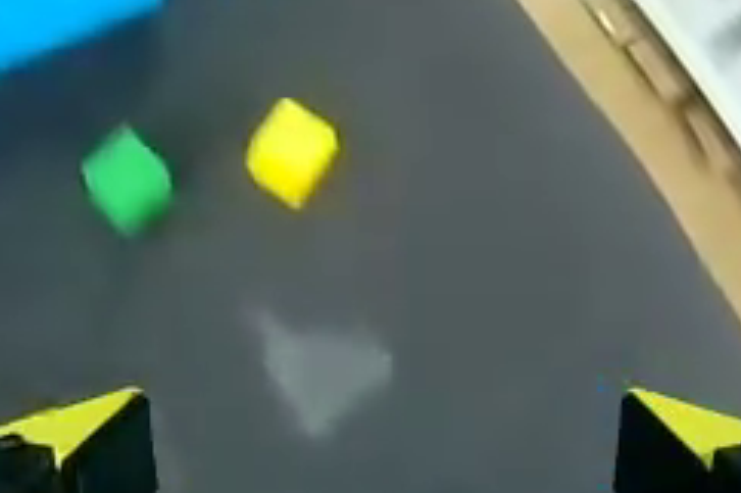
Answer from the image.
If the yellow cube at pixel (289, 151) should be pushed toward the green cube at pixel (127, 179), do the fingers go on its right or left side in the camera image?
Right.

Moving leftward in the image from the green cube at pixel (127, 179), is the gripper heading toward or away from the yellow cube at pixel (289, 151)?
Away from.

